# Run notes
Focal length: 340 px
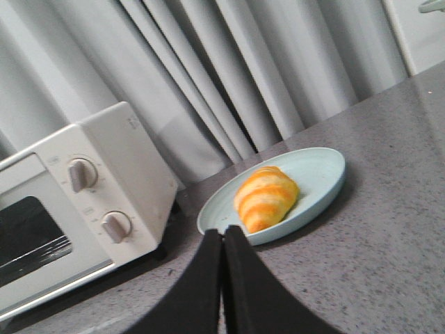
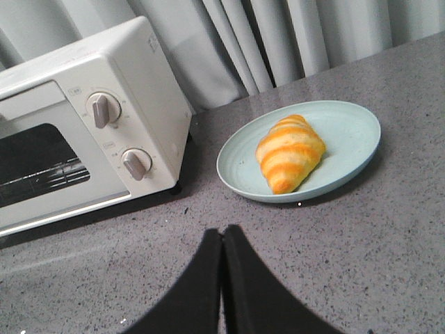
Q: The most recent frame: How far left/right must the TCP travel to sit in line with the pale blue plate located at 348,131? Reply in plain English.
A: Should be 16.0 centimetres right.
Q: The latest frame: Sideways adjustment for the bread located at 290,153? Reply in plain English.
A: Just about 7.7 centimetres right.
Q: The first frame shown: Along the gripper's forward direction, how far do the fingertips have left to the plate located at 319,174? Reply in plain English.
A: 30.9 centimetres.
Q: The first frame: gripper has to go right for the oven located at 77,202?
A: No
